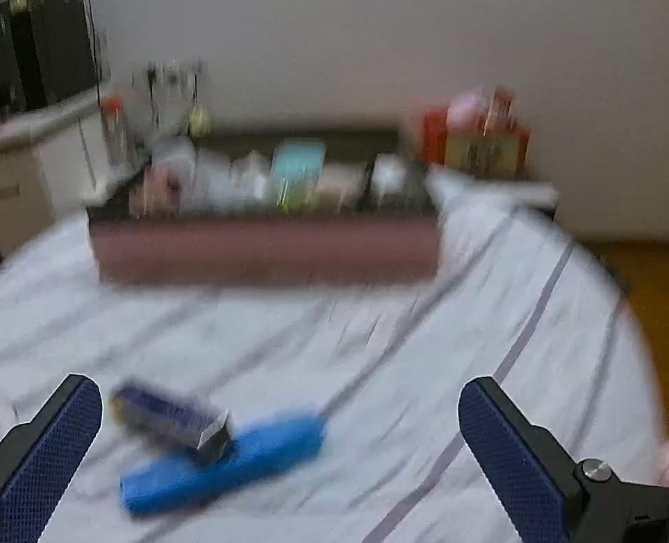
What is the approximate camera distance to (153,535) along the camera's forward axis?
150mm

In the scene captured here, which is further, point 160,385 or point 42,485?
point 160,385

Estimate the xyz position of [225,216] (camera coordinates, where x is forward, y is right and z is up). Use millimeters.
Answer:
(296, -77, 39)

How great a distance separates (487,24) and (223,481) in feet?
4.916

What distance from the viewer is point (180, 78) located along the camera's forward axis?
50.42 inches

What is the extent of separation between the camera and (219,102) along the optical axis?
1.351 meters

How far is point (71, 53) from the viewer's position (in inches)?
41.04

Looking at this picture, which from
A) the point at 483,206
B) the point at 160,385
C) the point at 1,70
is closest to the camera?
the point at 160,385

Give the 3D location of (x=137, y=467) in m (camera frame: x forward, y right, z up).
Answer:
(0.179, -0.093, -0.098)

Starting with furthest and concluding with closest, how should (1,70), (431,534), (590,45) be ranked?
(590,45) > (1,70) > (431,534)

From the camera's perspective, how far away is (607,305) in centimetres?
28.0

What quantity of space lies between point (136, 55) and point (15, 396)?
1.407m

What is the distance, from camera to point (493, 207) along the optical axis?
41.2cm

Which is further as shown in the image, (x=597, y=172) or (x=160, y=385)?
(x=597, y=172)

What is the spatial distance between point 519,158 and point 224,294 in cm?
122.1

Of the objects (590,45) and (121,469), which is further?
(590,45)

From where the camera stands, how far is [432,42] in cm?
125.0

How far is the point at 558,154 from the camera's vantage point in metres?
1.457

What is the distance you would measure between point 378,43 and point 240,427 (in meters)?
1.342

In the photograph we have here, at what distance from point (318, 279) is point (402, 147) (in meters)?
0.211

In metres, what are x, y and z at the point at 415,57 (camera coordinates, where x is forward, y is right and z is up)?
(1.280, 0.285, 0.699)

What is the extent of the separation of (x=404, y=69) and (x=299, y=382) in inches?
51.82

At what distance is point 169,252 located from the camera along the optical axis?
311 millimetres
